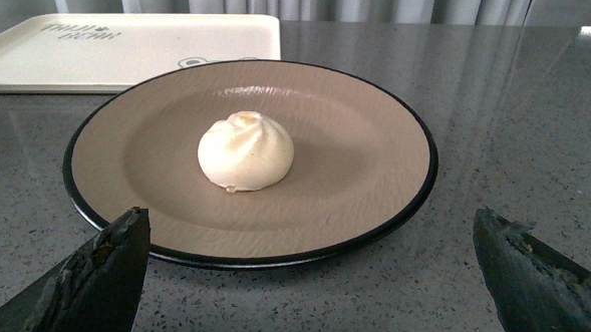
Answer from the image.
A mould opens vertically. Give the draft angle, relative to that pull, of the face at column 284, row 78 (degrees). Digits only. 49
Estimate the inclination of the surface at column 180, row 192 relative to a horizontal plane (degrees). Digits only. 10
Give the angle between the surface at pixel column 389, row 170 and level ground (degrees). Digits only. 26
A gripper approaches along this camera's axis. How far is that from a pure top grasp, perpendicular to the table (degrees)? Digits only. 55
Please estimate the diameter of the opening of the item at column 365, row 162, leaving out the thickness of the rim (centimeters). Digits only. 20.2
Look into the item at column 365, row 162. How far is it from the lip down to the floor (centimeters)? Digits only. 3.8
